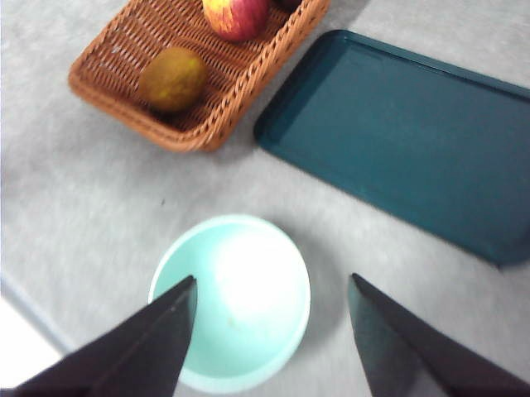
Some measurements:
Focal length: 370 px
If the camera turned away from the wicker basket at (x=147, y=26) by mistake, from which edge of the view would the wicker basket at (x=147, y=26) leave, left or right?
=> left
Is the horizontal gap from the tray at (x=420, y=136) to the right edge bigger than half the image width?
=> no
